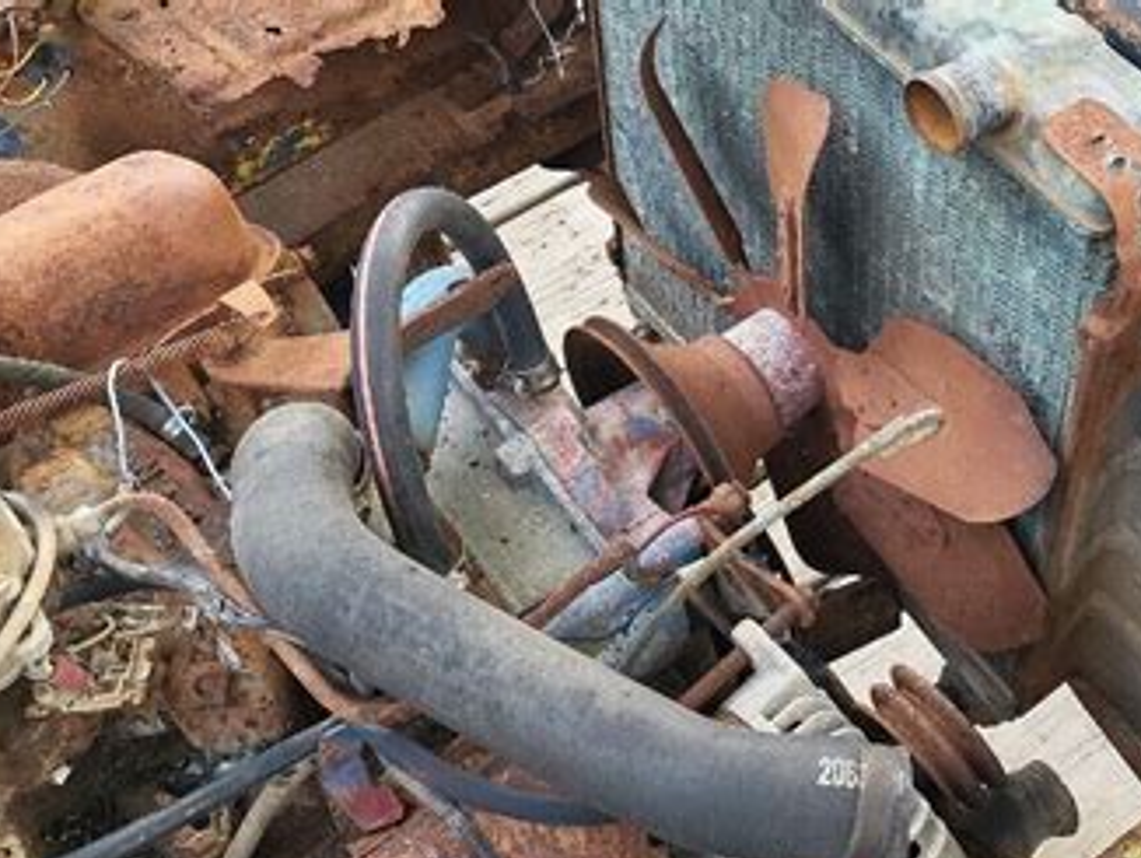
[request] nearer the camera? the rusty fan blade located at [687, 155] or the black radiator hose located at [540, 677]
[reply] black radiator hose
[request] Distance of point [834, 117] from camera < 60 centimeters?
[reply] No
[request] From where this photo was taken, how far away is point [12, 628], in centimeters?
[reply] 109.4
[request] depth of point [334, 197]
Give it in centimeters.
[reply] 162.2
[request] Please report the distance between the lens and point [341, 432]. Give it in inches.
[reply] 45.2
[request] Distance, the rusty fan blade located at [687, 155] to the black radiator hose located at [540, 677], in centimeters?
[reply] 48.7
